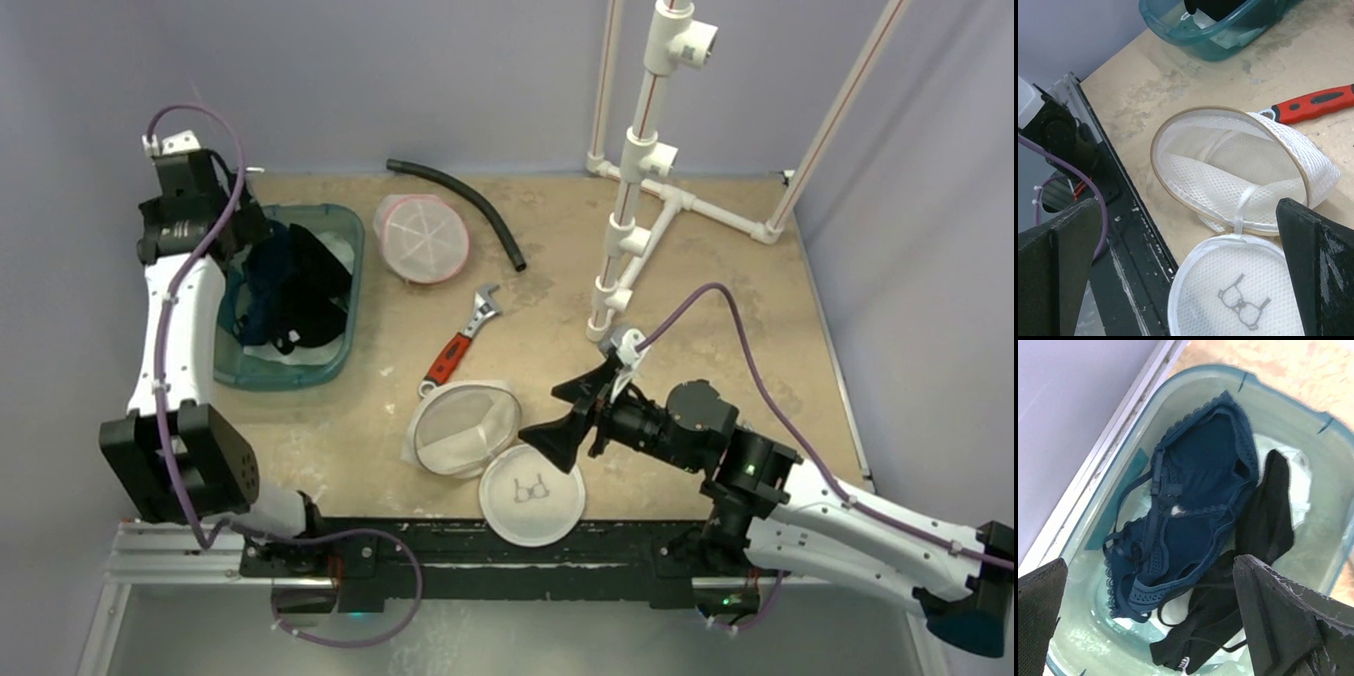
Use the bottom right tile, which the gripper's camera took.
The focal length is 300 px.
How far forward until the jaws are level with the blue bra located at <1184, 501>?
I'd say 6.6 inches.
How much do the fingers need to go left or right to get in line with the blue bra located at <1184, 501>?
My estimate is 1.0 inches right.
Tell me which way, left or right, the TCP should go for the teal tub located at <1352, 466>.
My answer: right.
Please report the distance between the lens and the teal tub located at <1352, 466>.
Looks like 12.3 inches.
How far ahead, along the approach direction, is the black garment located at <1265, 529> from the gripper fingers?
The black garment located at <1265, 529>: 3.5 inches.
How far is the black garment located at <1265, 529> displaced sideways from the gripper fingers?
Best guess: 3.6 inches right.
